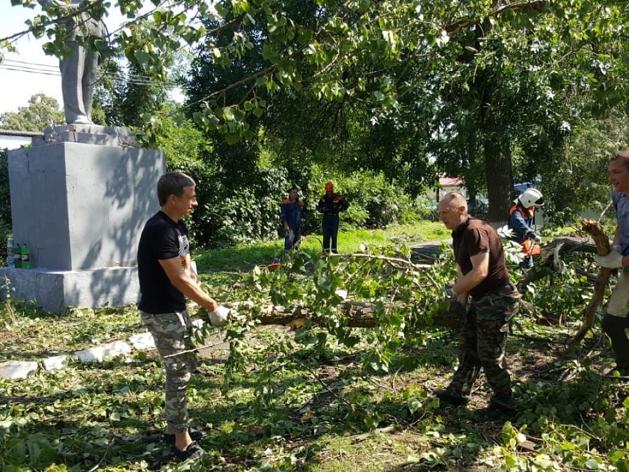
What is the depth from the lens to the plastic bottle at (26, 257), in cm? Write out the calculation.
Opposite edges: (25, 243), (25, 268)
Real size across the view: about 33.1 cm
Size in the image = 268 - 243 = 25 px
Focal length: about 580 px
Distance = focal length * real size / size in the image = 580 * 33.1 / 25 = 767.9 cm
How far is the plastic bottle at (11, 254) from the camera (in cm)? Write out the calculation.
Opposite edges: (10, 236), (10, 267)
Real size across the view: about 42.0 cm
Size in the image = 267 - 236 = 31 px
Distance = focal length * real size / size in the image = 580 * 42.0 / 31 = 785.8 cm
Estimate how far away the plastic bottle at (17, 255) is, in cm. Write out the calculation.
Opposite edges: (17, 243), (17, 268)
Real size across the view: about 32.3 cm
Size in the image = 268 - 243 = 25 px
Distance = focal length * real size / size in the image = 580 * 32.3 / 25 = 749.4 cm
